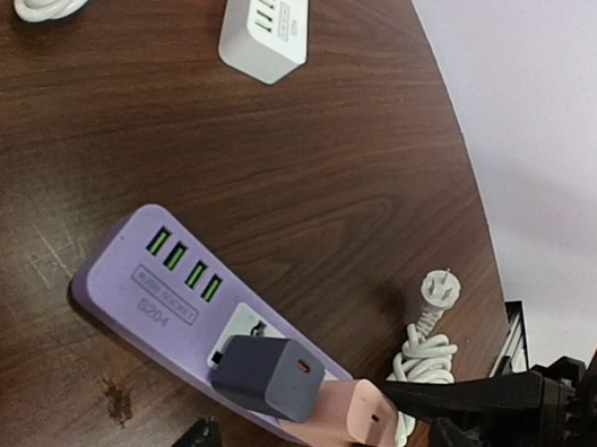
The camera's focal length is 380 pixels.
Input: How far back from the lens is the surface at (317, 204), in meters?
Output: Roughly 0.262 m.
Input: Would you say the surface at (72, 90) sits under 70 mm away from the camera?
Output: No.
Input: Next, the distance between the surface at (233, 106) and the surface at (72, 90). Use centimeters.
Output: Roughly 9.8 cm.
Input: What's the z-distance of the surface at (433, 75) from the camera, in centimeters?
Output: Roughly 47.9 cm.
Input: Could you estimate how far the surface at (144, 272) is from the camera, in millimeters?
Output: Roughly 140 mm.
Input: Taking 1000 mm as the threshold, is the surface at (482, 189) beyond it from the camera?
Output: No.
